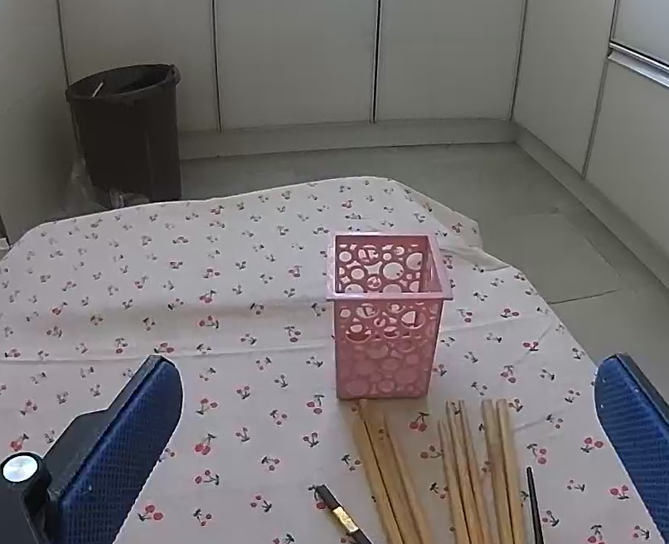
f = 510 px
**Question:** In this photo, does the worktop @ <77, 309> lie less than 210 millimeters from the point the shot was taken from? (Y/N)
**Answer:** N.

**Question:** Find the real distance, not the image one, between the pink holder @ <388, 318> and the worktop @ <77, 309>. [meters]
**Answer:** The distance is about 0.302 meters.

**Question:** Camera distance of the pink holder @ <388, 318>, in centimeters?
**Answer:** It's roughly 32.5 centimeters from the lens.

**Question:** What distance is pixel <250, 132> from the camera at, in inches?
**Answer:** I'd say 50.8 inches.

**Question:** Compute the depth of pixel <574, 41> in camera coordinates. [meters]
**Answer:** 0.983 meters from the camera.

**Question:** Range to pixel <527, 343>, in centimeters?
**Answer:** I'd estimate 41.3 centimeters.

